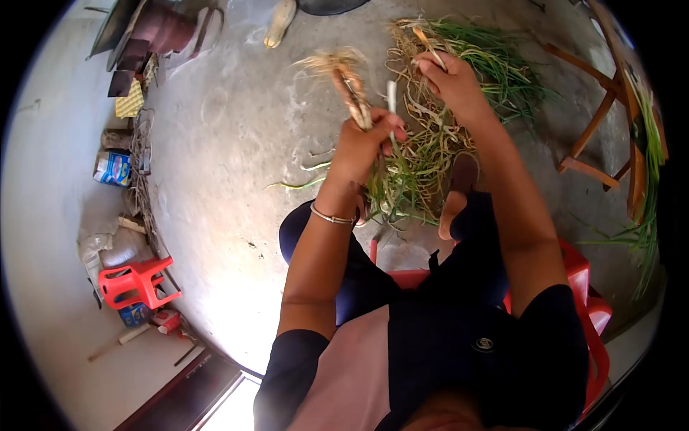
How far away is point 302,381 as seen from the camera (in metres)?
0.188

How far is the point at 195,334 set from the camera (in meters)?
1.456

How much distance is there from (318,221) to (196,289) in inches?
59.83

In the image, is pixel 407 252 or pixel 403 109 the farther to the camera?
pixel 407 252

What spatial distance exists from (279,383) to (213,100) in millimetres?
1238

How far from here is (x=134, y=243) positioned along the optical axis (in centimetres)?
129.9

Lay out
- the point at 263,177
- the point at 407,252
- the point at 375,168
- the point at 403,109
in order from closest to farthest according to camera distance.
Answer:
the point at 375,168 → the point at 403,109 → the point at 407,252 → the point at 263,177

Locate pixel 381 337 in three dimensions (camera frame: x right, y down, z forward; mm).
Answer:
(59, 167, 262)

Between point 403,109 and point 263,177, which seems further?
point 263,177

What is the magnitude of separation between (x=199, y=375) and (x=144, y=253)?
1.170 metres

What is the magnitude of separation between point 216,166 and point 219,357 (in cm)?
165.9

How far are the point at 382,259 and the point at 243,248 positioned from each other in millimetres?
683

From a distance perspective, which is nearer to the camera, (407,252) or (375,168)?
(375,168)

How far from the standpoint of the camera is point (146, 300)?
1139 mm

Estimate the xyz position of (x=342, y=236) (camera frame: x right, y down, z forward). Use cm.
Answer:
(0.5, 3.1, 30.9)

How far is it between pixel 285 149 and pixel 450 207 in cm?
66.5

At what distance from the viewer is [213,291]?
1220 mm

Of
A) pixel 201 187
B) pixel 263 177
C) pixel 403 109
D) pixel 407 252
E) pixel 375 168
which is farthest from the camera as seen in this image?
pixel 201 187

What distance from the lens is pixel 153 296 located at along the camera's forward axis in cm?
108.2

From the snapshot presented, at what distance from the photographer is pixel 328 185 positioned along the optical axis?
0.282 meters

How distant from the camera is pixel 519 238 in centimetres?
22.0

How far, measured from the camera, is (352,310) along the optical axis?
0.436 metres

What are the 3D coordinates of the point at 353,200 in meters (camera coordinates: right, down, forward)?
(0.021, -0.019, 0.298)
